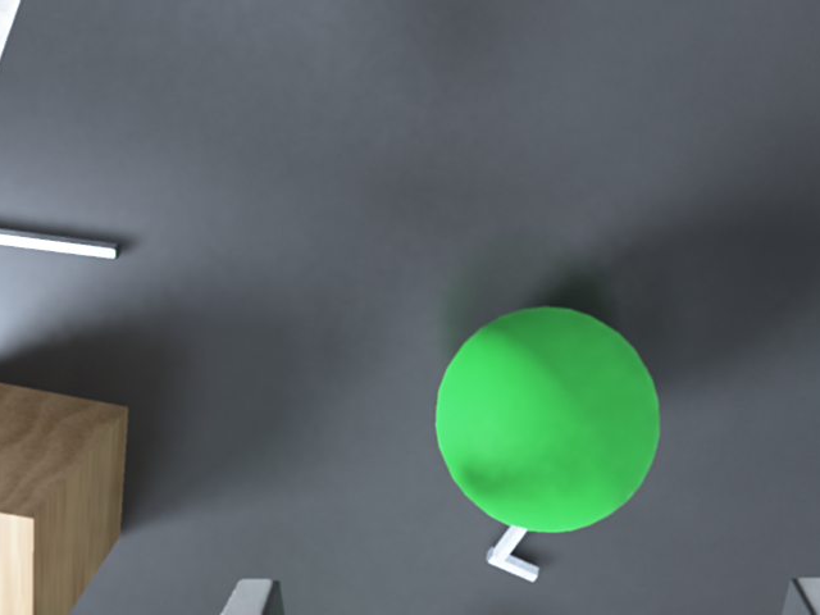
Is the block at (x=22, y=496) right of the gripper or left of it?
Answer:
Left.
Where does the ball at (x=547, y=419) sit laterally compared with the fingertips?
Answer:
0.2 centimeters right.
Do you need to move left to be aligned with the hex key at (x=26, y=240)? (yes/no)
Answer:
Yes.
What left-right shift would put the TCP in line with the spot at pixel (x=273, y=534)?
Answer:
6.0 centimeters left.
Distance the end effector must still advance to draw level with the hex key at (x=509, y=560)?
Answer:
4.7 centimeters.
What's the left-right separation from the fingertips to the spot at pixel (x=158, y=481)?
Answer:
8.5 centimeters left.
